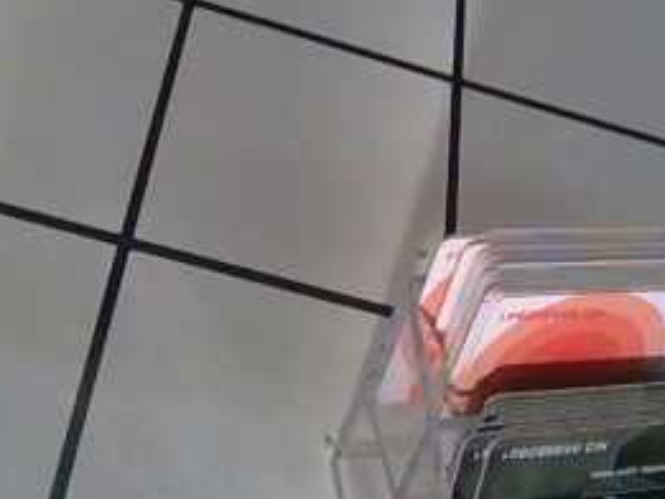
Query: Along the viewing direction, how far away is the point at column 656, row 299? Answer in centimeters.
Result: 23.5 centimeters.
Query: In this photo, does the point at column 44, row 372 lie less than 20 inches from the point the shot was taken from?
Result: Yes.
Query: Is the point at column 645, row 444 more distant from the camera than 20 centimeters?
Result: Yes.
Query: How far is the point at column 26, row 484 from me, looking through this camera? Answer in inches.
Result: 9.7 inches.
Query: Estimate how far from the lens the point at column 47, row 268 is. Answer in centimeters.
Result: 27.6 centimeters.
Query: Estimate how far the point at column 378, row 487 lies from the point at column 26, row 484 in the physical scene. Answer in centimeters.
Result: 8.9 centimeters.
